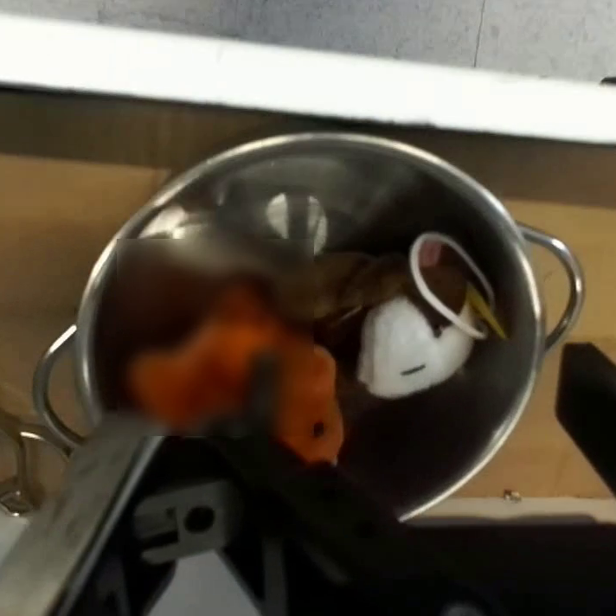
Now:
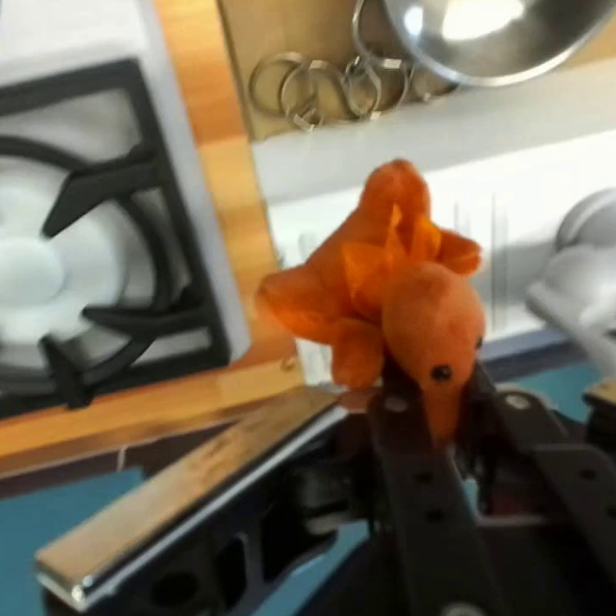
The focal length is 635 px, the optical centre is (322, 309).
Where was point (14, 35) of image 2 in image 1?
out of view
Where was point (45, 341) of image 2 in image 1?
out of view
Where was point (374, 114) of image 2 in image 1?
hidden
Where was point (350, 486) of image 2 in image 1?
moved
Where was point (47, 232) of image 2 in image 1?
out of view
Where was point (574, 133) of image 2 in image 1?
out of view
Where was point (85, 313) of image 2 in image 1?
out of view
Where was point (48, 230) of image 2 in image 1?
out of view
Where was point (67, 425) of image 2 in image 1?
out of view
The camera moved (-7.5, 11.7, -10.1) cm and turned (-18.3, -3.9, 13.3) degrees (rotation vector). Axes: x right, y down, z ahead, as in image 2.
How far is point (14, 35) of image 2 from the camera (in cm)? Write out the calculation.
Match in image 1: out of view, so can't triangulate
Depth by eye ~ 20.2 cm
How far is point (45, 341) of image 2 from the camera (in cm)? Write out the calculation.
Match in image 1: out of view, so can't triangulate
Depth by eye ~ 26.0 cm
